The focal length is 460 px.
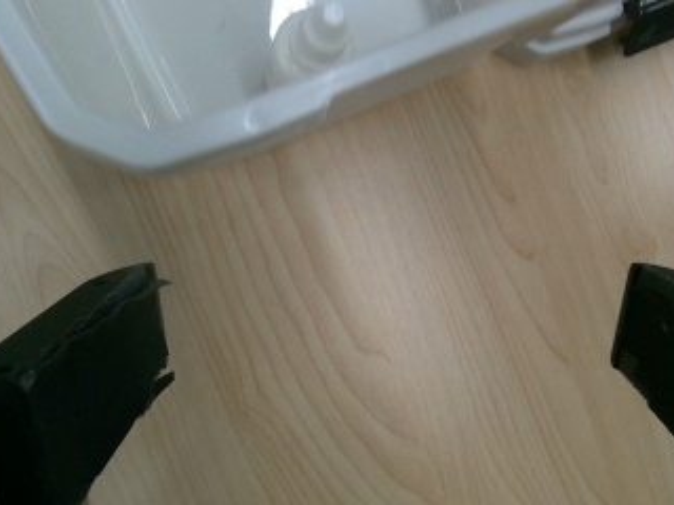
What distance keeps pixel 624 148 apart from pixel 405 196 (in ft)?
0.438

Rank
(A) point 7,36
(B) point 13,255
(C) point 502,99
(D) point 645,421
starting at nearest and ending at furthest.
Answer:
1. (A) point 7,36
2. (B) point 13,255
3. (C) point 502,99
4. (D) point 645,421

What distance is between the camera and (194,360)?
0.728 ft

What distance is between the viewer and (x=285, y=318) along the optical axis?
228mm

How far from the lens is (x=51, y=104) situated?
0.287ft

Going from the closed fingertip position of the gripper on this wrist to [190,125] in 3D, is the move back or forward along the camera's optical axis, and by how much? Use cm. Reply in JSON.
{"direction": "back", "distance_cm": 1.9}

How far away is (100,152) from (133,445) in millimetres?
179

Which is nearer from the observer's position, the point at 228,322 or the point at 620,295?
the point at 228,322

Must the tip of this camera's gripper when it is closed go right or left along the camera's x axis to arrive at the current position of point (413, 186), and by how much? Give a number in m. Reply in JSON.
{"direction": "right", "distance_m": 0.027}

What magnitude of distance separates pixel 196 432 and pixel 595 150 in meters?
0.259

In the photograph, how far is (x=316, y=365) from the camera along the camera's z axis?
0.232 metres

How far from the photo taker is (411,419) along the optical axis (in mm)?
244

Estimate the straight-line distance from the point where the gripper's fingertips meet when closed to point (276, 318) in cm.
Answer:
12.5

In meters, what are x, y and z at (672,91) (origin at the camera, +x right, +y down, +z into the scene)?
(0.194, -0.093, 0.256)

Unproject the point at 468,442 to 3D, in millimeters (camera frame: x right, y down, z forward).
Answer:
(73, 106, 252)

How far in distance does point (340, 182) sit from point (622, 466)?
0.244 m

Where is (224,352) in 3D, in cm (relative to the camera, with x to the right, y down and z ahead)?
(-5.5, 4.9, 22.4)

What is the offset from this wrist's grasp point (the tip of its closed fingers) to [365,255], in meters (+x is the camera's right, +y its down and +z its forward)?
(0.002, -0.007, 0.120)

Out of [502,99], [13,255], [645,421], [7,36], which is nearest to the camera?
[7,36]

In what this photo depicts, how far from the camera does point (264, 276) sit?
224 mm

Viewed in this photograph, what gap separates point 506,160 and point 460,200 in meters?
0.034

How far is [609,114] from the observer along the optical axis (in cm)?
25.0

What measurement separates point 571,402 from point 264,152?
0.731 feet

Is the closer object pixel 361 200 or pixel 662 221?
pixel 361 200

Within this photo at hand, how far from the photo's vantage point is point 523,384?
0.255 metres

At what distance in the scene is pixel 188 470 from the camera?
226 millimetres

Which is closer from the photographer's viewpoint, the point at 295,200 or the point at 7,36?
the point at 7,36
